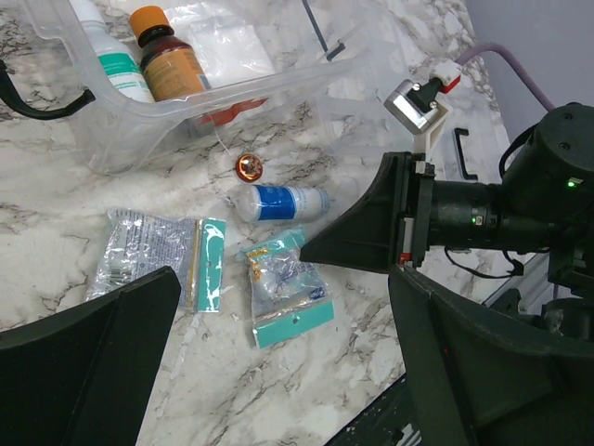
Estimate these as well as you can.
With the gripper as reference, the white bottle at (111,60) sits to the left.
The white bottle at (111,60) is at a depth of 244 mm.
The TCP must translate sideways to align with the brown bottle at (168,60), by 90 mm to the left.
Along the tool axis, the silver-and-teal packet sits beyond the tool tip by 79 mm.
The remaining forward travel before the fingers are even with the small round tin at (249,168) is 177 mm.
Compared with the jaws, the small round tin is off to the left.
The side-to-side move that centers the gripper on the silver-and-teal packet is 97 mm to the left.
The z-distance from the camera to the brown bottle at (168,60) is 270 mm.
